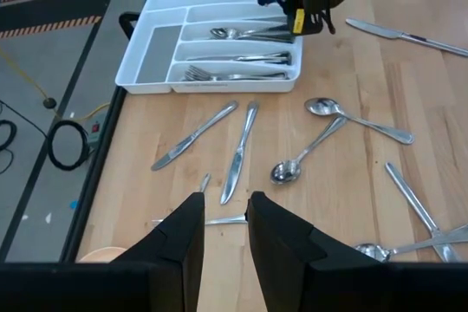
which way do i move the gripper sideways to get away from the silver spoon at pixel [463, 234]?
Left.

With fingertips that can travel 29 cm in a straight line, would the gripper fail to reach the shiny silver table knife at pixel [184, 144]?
Yep.

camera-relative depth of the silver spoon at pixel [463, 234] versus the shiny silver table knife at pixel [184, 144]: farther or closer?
Closer.

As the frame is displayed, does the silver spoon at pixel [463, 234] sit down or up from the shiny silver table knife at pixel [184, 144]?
Down.

